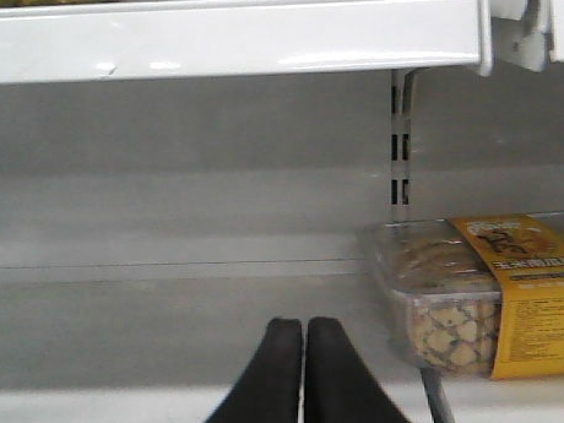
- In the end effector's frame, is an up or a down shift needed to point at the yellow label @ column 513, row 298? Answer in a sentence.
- For pointing at the yellow label @ column 513, row 298, the required vertical shift in the tool frame is down.
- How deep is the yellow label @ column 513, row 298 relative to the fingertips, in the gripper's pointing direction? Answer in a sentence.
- The axial distance from the jaws to the yellow label @ column 513, row 298 is 0.281 m.
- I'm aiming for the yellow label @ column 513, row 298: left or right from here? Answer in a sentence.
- To grasp the yellow label @ column 513, row 298, the jaws have to slide right.
